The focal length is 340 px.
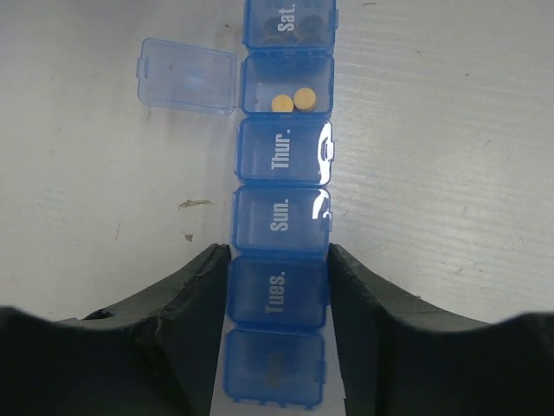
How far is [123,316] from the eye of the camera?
2.77 inches

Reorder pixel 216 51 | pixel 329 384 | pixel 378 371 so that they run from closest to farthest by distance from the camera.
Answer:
pixel 378 371 < pixel 329 384 < pixel 216 51

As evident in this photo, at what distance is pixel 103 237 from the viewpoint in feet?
0.55

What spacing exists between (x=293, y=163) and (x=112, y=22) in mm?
130

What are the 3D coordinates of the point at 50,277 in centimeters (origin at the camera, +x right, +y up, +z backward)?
(-11.3, -3.3, -16.7)

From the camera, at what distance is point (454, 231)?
14.9 centimetres

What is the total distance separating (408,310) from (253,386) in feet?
0.26

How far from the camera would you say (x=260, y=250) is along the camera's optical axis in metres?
0.13

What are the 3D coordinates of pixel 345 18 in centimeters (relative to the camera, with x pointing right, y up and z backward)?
(3.3, 9.3, -16.3)

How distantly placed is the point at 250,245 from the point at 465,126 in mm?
110

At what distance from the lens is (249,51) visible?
146 millimetres

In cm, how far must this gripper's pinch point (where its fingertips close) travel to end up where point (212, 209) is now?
3.8

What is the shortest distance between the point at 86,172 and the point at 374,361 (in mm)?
161

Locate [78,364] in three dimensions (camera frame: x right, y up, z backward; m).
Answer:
(-0.027, -0.021, -0.046)

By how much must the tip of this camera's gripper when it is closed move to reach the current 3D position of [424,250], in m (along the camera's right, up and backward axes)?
(0.065, 0.001, 0.000)

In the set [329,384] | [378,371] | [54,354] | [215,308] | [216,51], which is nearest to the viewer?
[54,354]

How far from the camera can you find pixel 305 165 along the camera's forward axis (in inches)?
5.31

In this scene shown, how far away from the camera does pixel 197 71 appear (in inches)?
6.65

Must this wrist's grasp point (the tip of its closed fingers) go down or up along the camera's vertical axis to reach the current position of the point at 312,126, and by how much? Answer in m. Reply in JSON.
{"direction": "up", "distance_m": 0.052}

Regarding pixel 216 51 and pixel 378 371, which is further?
pixel 216 51

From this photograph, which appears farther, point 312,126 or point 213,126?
point 213,126

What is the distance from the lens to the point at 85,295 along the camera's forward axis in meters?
0.16

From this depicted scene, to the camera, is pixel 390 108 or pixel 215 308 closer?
pixel 215 308

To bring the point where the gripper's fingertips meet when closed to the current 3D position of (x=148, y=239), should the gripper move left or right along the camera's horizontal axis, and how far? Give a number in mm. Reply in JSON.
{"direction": "left", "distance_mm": 62}

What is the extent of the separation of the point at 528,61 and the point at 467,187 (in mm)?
64

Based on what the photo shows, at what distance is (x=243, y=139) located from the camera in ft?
0.46
